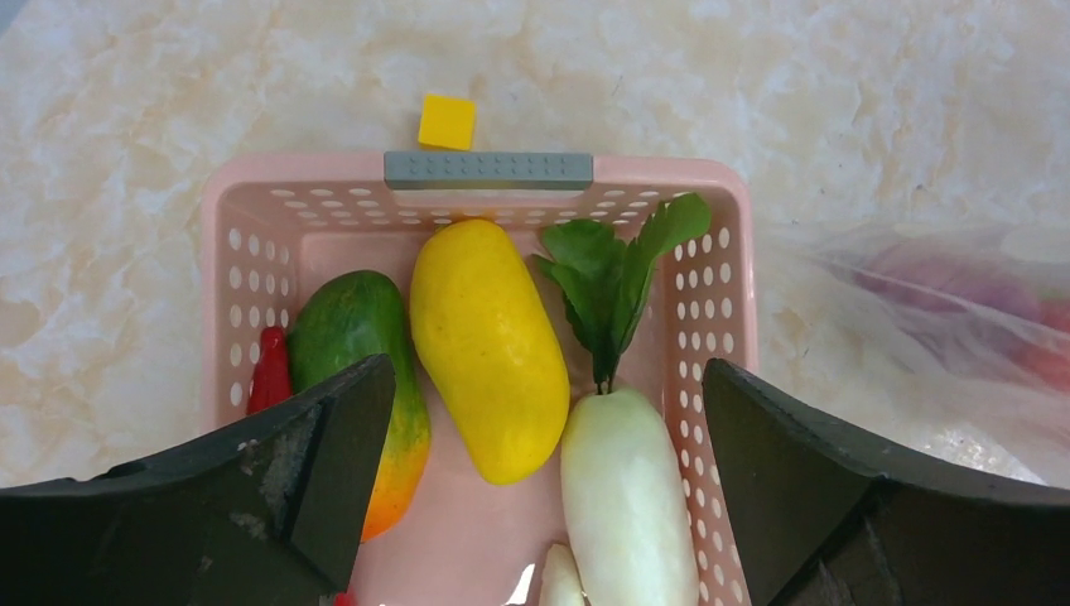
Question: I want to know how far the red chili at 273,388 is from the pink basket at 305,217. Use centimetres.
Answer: 7.8

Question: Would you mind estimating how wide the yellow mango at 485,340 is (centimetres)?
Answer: 5.8

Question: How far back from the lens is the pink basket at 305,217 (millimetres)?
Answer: 246

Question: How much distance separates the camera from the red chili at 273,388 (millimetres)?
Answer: 215

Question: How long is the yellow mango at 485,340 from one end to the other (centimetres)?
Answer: 11.5

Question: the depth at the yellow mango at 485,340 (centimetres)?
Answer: 23.2

